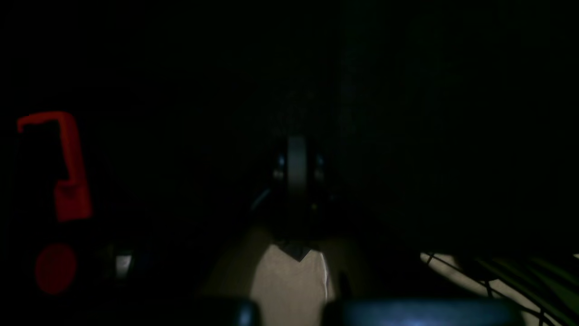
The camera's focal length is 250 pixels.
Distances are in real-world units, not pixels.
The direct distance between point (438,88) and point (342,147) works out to 5.6 centimeters.
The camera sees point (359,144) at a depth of 12.7 centimeters.
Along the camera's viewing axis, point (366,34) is 12.1 centimeters out.
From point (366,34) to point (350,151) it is 5.8 centimeters.
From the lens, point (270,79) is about 12.5 centimeters away.
